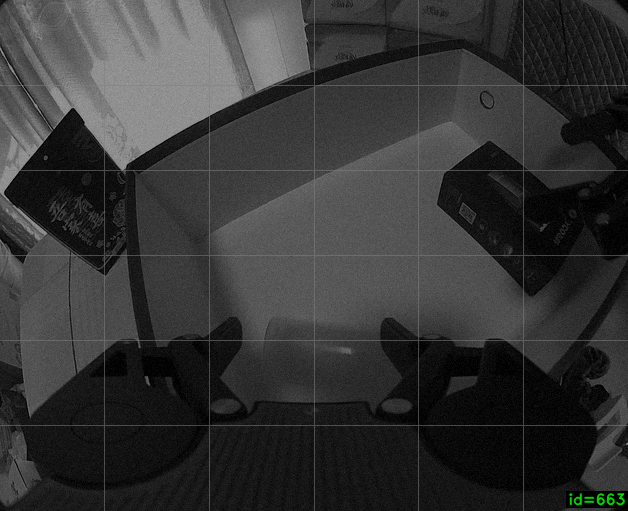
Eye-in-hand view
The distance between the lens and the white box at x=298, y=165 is 27 centimeters.
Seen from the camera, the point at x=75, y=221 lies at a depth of 22 centimeters.
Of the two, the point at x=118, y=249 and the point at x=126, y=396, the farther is the point at x=118, y=249.
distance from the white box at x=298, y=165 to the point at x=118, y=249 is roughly 23 centimeters
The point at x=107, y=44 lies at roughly 67 centimeters from the camera.
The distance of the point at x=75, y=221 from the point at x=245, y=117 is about 20 centimeters.
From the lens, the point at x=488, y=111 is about 25 centimeters away.
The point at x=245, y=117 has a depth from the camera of 20 centimeters.
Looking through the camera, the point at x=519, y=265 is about 19 centimeters away.
